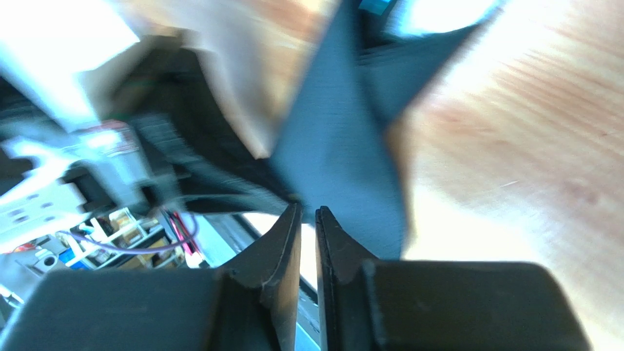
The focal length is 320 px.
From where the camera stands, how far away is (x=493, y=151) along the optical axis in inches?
4.24

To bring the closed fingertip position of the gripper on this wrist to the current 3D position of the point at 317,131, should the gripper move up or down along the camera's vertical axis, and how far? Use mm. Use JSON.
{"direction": "up", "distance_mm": 40}

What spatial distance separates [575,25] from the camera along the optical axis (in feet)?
0.25

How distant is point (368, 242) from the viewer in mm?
188

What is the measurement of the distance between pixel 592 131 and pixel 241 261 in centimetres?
10.0

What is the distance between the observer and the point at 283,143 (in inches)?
7.82

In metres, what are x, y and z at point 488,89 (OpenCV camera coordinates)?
(0.057, -0.027, 0.098)

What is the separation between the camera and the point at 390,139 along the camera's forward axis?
0.459ft

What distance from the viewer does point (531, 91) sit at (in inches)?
3.52

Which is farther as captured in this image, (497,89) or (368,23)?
(368,23)

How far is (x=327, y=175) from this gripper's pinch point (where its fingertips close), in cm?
3.8

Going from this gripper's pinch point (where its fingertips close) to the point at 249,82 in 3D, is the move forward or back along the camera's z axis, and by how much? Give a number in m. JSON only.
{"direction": "forward", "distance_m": 0.055}

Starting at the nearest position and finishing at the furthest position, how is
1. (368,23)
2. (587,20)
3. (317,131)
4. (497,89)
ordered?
(587,20)
(497,89)
(368,23)
(317,131)

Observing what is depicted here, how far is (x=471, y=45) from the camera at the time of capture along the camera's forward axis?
0.10 m

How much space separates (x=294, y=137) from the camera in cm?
18.7

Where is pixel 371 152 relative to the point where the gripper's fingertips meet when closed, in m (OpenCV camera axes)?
(0.031, -0.027, 0.001)

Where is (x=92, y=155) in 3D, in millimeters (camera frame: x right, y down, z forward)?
(-102, -9, 147)

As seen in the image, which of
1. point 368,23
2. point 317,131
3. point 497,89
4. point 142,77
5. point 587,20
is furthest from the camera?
point 317,131

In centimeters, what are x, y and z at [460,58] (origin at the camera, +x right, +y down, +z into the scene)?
(4.8, -3.7, 9.9)

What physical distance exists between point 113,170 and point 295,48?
0.11m

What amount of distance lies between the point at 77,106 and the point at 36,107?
25 mm

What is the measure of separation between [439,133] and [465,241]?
0.175ft

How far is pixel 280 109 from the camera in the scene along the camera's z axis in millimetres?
195

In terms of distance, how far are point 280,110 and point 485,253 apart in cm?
13.4

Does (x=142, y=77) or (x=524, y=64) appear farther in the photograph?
(x=142, y=77)

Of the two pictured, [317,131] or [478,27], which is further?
[317,131]

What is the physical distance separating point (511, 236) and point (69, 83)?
0.680 ft
